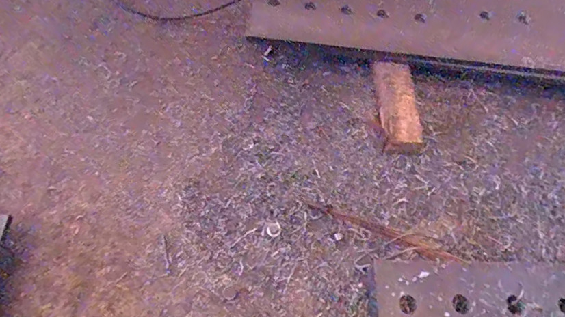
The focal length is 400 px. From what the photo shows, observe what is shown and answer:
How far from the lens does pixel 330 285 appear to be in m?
0.668

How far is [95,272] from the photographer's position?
684mm

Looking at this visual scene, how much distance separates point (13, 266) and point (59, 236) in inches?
3.10

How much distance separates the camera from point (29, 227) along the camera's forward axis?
2.226 ft

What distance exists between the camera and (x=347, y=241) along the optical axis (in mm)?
700

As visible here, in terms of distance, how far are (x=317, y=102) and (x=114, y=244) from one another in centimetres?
48.8

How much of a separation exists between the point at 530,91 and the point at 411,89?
274 millimetres

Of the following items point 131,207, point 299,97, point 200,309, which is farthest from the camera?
point 299,97

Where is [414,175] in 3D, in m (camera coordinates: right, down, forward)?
(0.255, 0.032, 0.778)

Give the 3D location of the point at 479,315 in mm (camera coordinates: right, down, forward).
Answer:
(269, 215, 548)

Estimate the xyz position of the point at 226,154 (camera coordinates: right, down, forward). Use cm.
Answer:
(-11.1, -0.9, 78.8)

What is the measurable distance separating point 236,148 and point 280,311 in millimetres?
315

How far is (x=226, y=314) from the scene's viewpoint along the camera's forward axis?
0.653 m

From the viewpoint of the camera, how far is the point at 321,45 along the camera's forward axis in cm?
95.0

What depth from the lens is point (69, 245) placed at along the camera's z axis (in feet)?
2.314

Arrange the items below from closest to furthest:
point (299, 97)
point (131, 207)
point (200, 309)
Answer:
point (200, 309) → point (131, 207) → point (299, 97)

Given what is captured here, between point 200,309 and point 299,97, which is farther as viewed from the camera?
point 299,97

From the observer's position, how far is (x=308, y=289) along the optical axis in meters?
0.670

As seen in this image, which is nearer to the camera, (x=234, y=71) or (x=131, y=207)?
(x=131, y=207)

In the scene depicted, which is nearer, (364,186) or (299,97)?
(364,186)

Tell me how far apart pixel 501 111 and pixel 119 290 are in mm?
830

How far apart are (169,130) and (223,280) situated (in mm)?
322

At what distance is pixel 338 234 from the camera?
70.6 cm
